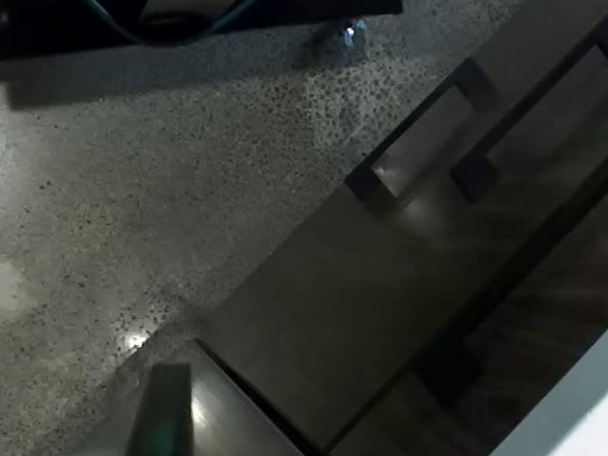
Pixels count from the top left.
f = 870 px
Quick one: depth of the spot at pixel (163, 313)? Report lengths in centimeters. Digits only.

124.7

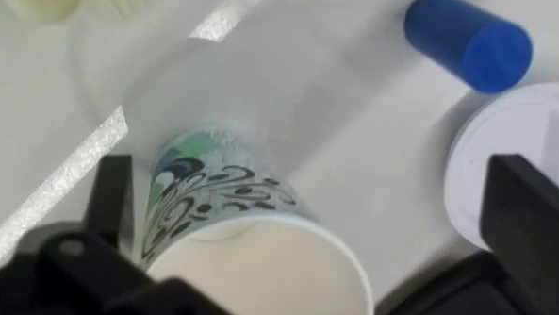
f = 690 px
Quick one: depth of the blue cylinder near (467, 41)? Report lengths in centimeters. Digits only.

28.4

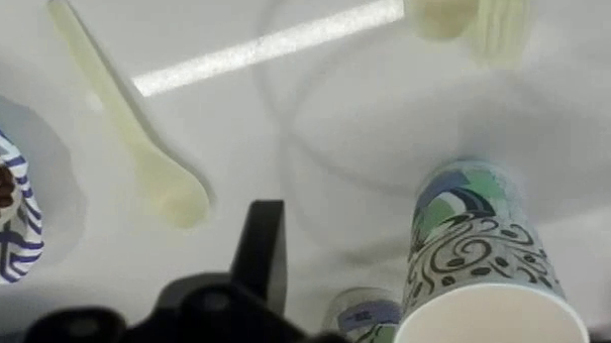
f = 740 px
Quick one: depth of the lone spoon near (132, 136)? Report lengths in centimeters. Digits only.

41.5

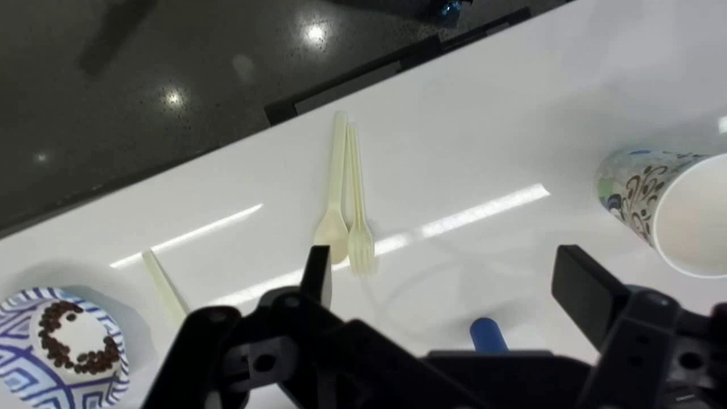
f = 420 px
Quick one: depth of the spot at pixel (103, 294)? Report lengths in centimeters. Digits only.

44.4

